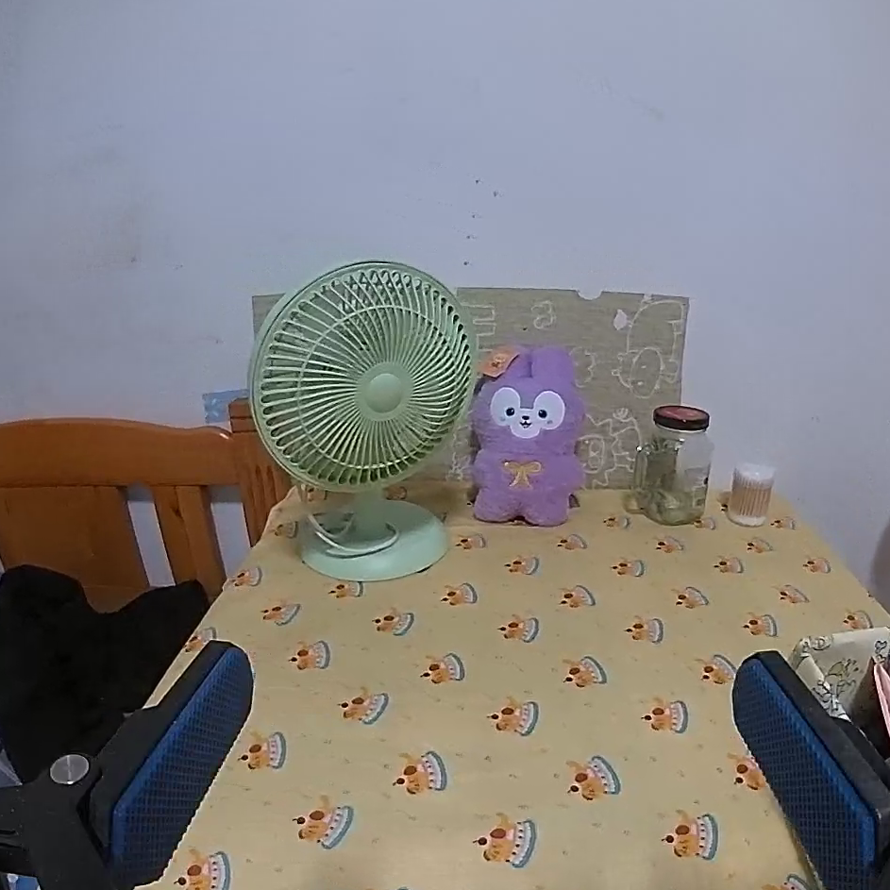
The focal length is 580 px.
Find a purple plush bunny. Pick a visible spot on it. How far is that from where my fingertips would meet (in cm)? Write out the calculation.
Where the fingertips would meet: pixel (488, 632), depth ≈ 13.1 cm
Purple plush bunny: pixel (528, 439), depth ≈ 70.2 cm
Ahead = object depth − fingertip depth = 70.2 − 13.1 = 57.1 cm
Right of the fingertips ≈ 4.8 cm
Down from the fingertips ≈ -8.5 cm
Distance = √(ahead² + right² + down²) = √(57.1² + 4.8² + (-8.5)²) = 57.9 cm
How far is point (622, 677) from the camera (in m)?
0.460
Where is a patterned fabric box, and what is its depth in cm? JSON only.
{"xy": [841, 661], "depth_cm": 33.7}
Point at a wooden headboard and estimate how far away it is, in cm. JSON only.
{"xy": [76, 481], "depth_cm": 78.8}
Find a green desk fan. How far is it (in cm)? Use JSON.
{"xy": [360, 411], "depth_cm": 49.4}
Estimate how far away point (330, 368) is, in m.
0.481
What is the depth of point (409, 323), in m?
0.504
